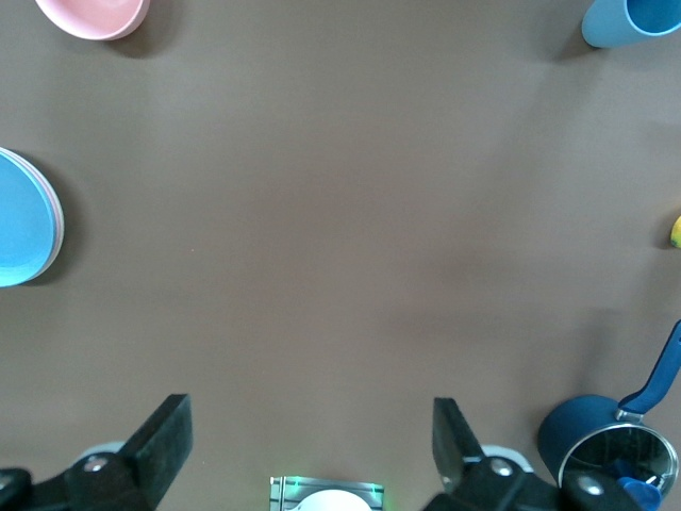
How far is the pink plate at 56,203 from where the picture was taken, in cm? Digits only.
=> 57.1
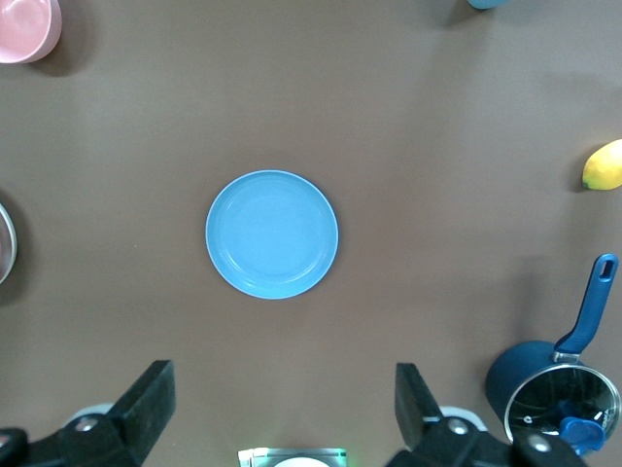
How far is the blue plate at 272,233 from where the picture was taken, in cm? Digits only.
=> 58.3
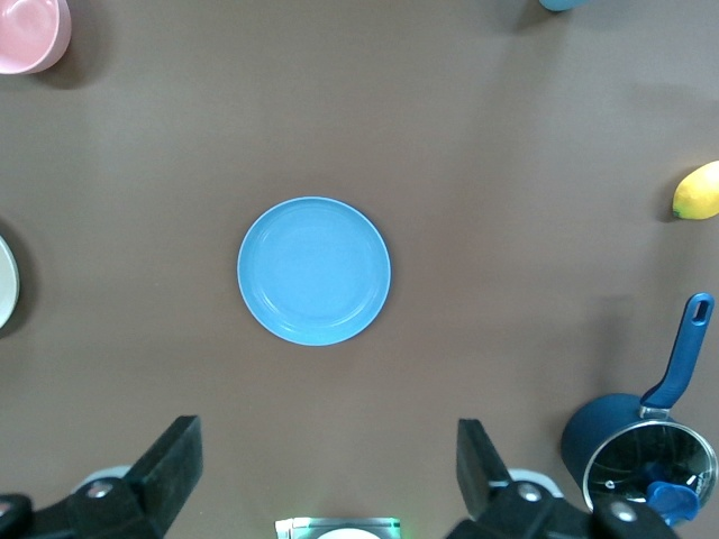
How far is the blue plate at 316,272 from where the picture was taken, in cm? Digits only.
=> 58.4
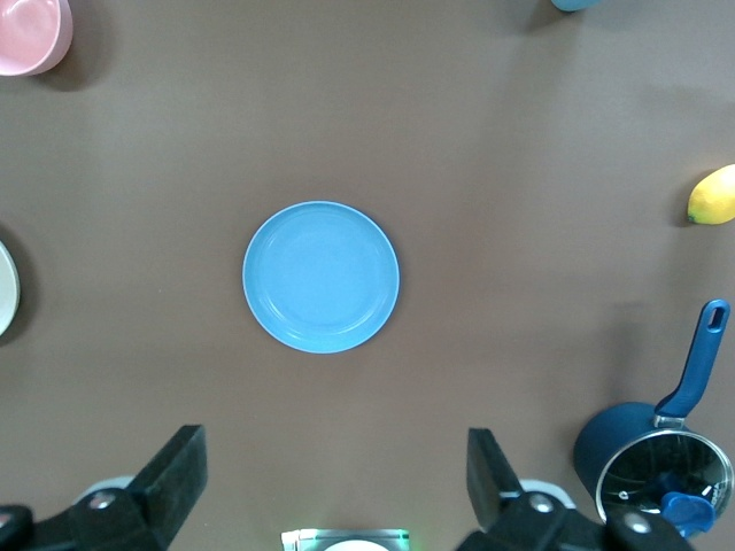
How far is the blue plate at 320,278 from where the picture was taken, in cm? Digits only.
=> 58.4
